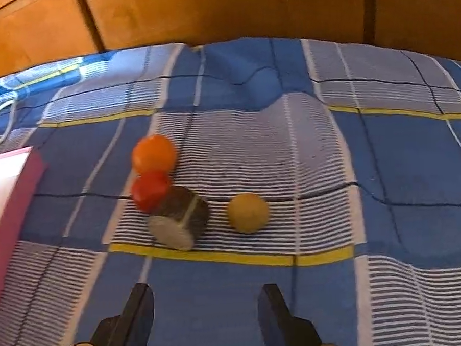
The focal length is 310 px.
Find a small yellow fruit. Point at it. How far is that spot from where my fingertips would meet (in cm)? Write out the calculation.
Where the fingertips would meet: at (207, 294), depth ≈ 12.9 cm
Small yellow fruit: at (247, 211), depth ≈ 19.2 cm
Forward = object depth - fingertip depth = 19.2 - 12.9 = 6.3 cm
Right of the fingertips ≈ 2.5 cm
Down from the fingertips ≈ -3.4 cm
Straight-line distance = √(forward² + right² + down²) = √(6.3² + 2.5² + (-3.4)²) = 7.6 cm
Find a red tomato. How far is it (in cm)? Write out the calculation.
Pixel: (150, 186)
Opposite edges: (136, 206), (161, 171)
Span in pixels = √((161 - 136)² + (206 - 171)²) = 43 px
Real span ≈ 3.0 cm
Depth = focal length · real span / span in pixels = 310 · 3.0 / 43 = 21.6 cm
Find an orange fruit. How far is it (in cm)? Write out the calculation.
Pixel: (153, 154)
Opposite edges: (132, 154), (176, 152)
Span in pixels = √((176 - 132)² + (154 - 152)²) = 44 px
Real span ≈ 3.5 cm
Depth = focal length · real span / span in pixels = 310 · 3.5 / 44 = 24.7 cm
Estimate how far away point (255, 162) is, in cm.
24.0
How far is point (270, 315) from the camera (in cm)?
10.0
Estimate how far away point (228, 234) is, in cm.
20.4
